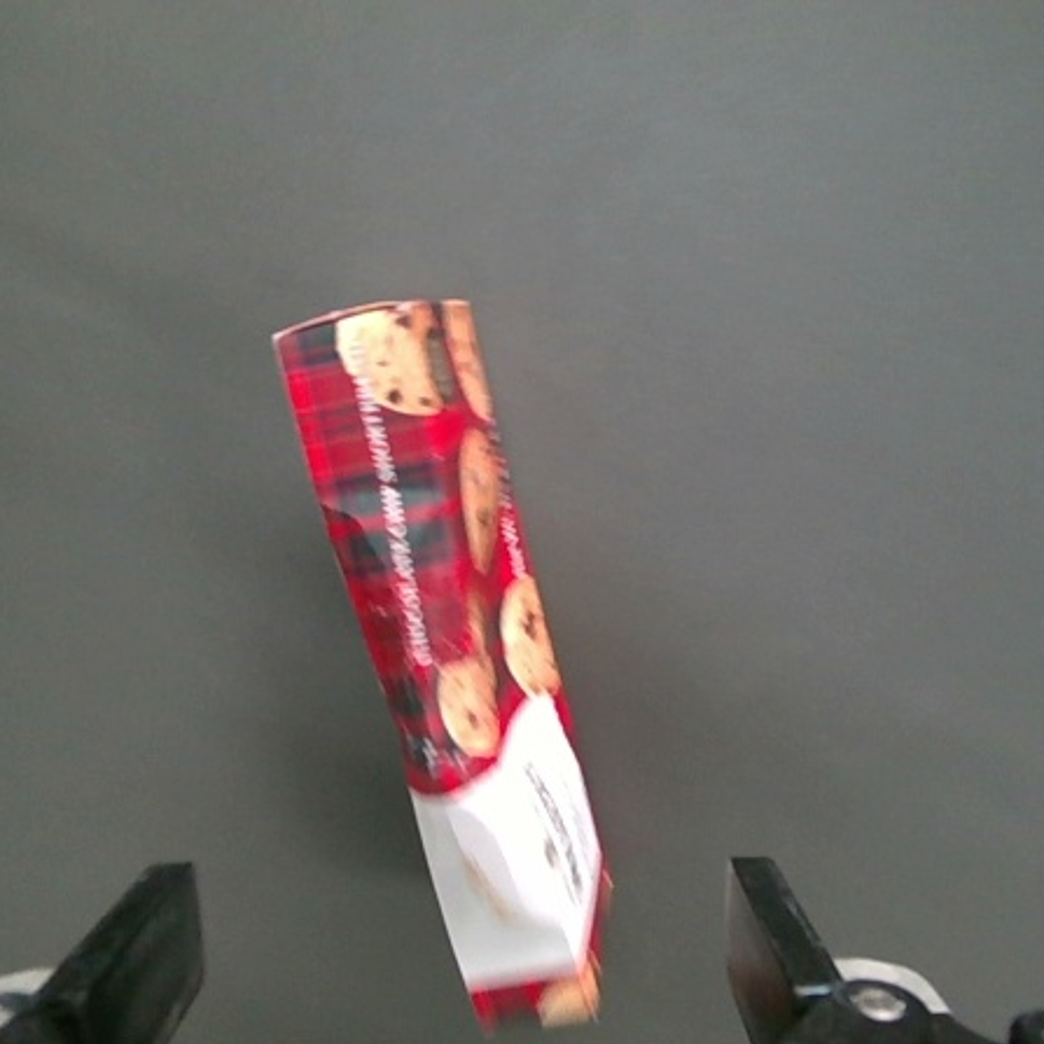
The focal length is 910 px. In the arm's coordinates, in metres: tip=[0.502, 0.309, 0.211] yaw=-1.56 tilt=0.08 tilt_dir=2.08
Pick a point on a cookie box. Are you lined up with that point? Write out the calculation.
Cookie box: at (447, 629)
Where the gripper would land: (520, 620)
Error right in the picture ≈ -0.019 m
Error up in the picture ≈ 0.011 m
Picture right, in the arm's axes = (cos(yaw), sin(yaw)) = (cos(-1.56), sin(-1.56)) = (0.011, -1.000)
Picture up, in the arm's axes = (-sin(yaw), cos(yaw)) = (1.000, 0.011)
Move = error right * picture right + error up * picture up = -0.019 * (0.011, -1.000) + 0.011 * (1.000, 0.011) = (0.011, 0.019) m
Goal = tip + move = (0.502, 0.309) + (0.011, 0.019) = (0.513, 0.328) m
Distance to move = sqrt(0.011^2 + 0.019^2) = 0.022 m
Lined up (within 0.02 m)? 0.022 >= 0.02, so no
